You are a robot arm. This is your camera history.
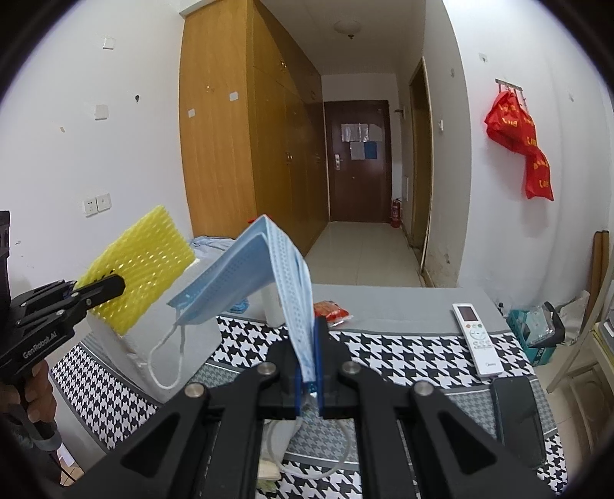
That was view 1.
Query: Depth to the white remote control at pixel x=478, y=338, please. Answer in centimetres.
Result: approx. 30cm
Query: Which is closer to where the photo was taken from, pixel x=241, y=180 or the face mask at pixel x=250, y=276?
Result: the face mask at pixel x=250, y=276
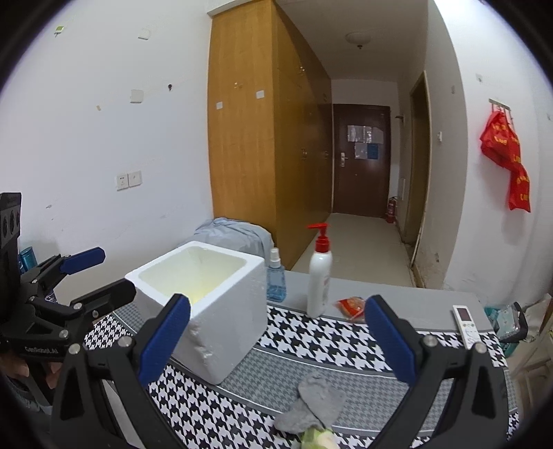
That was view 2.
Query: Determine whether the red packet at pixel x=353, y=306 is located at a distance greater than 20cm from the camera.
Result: yep
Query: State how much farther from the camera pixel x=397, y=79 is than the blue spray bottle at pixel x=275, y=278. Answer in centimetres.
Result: approx. 192cm
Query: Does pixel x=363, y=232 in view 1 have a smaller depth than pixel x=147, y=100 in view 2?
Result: nope
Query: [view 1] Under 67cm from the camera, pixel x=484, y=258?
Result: nope
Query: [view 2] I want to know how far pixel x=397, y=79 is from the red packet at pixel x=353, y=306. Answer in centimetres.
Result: approx. 388cm
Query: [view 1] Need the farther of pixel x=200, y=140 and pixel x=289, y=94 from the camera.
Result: pixel x=289, y=94
